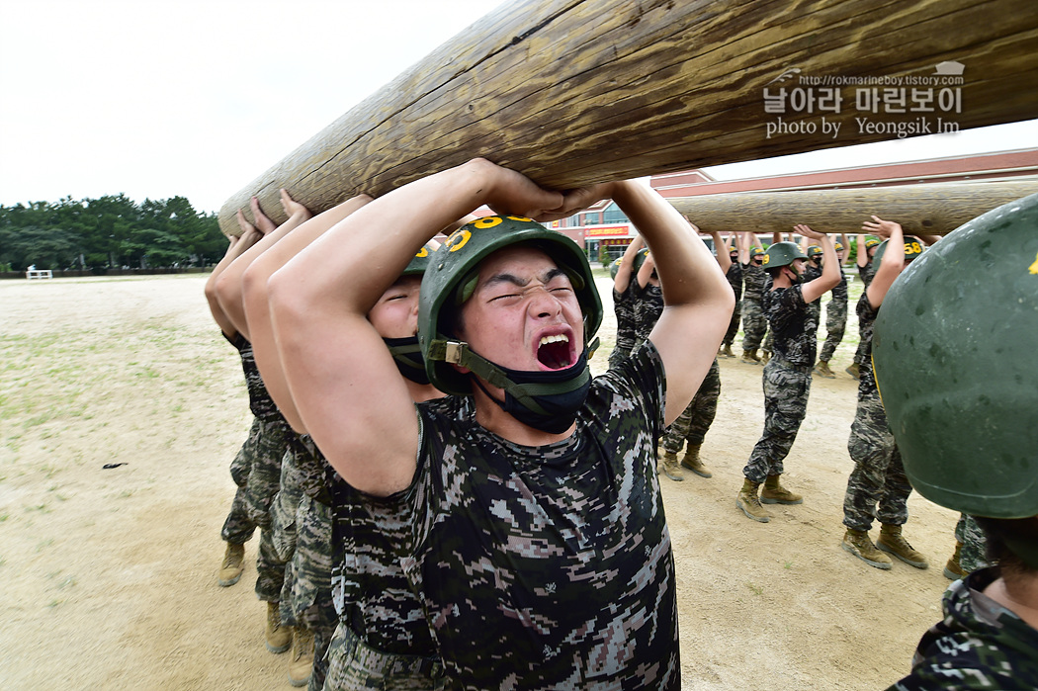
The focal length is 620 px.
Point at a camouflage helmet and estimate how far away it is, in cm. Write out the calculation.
Position in the image: (464, 276)
Edges: (418, 332), (567, 238)
Size in pixels = √((567 - 418)² + (332 - 238)²) = 176 px
Actual size ≈ 26.8 cm
Depth = focal length × actual size / size in pixels = 620 × 26.8 / 176 = 94.4 cm
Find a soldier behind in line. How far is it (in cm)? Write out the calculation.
Position in the image: (334, 519)
Edges: (322, 215), (359, 689)
Size in pixels = √((359 - 322)² + (689 - 215)²) = 475 px
Actual size ≈ 90.9 cm
Depth = focal length × actual size / size in pixels = 620 × 90.9 / 475 = 118.6 cm
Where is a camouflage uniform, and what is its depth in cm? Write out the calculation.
Position in the image: (546, 545)
Edges: (524, 688), (637, 349)
Size in pixels = √((637 - 524)² + (688 - 349)²) = 357 px
Actual size ≈ 50.9 cm
Depth = focal length × actual size / size in pixels = 620 × 50.9 / 357 = 88.4 cm
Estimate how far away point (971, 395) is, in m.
0.700
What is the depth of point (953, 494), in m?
0.730
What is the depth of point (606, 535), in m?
0.887
